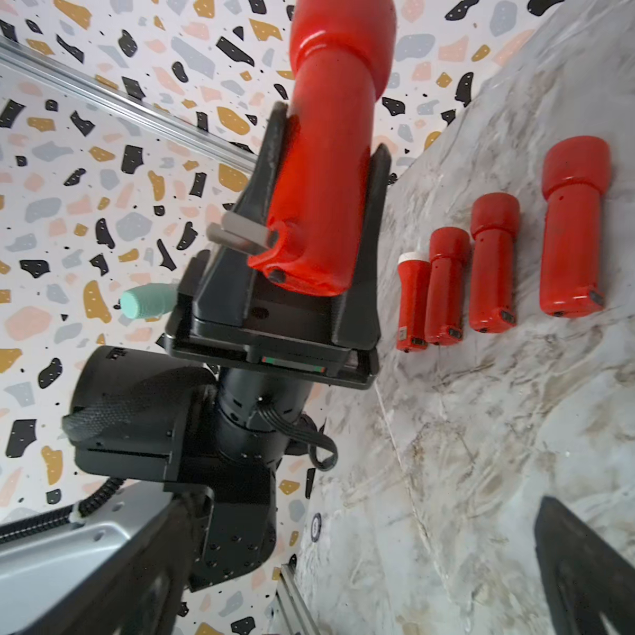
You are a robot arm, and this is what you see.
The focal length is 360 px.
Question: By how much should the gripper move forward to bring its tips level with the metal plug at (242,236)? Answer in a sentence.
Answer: In the pointing direction, the distance still to close between the jaws and the metal plug at (242,236) is 4.8 cm.

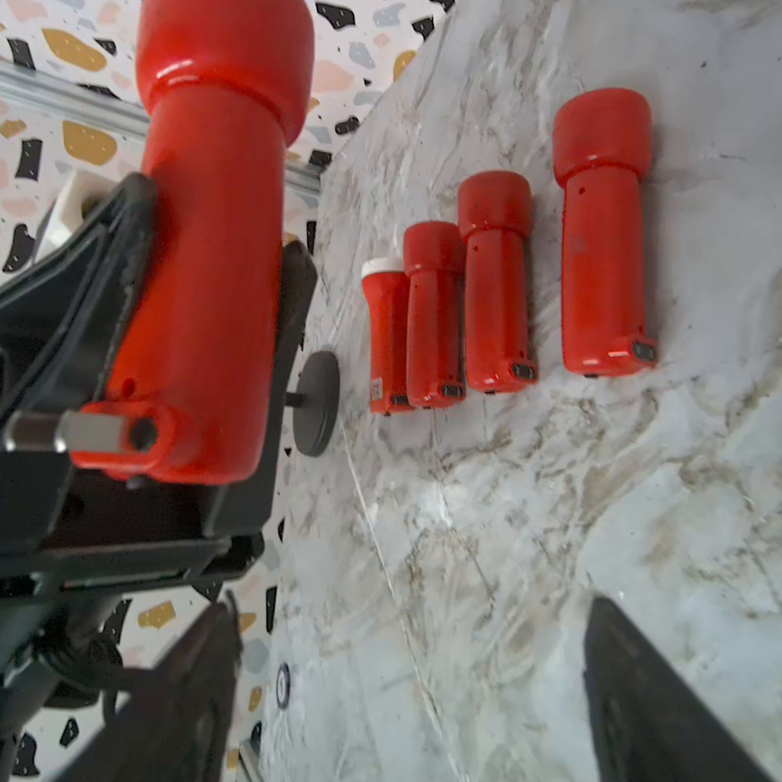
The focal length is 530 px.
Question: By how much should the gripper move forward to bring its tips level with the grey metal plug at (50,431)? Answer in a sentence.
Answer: In the pointing direction, the distance still to close between the jaws and the grey metal plug at (50,431) is 2.4 cm.

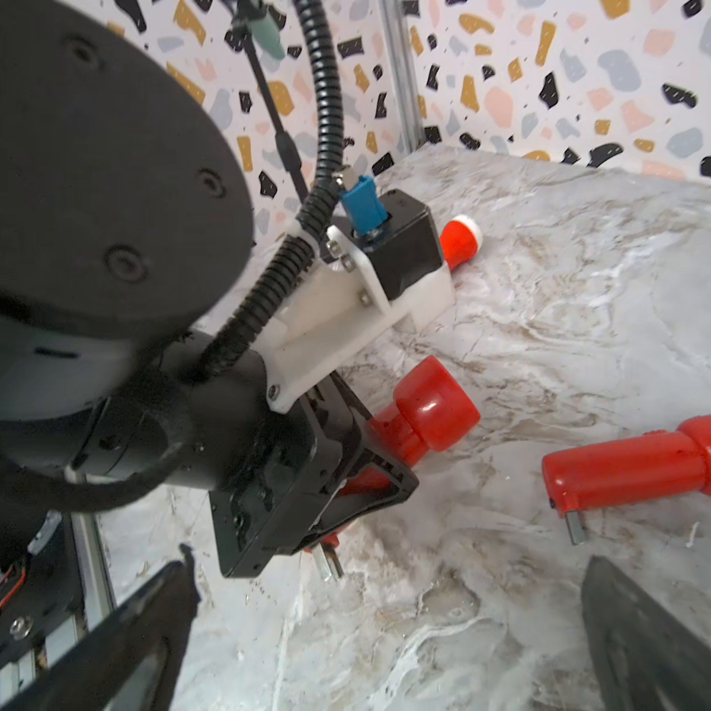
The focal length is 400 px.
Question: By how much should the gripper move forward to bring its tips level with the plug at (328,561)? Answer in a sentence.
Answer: In the pointing direction, the distance still to close between the jaws and the plug at (328,561) is 8.8 cm.

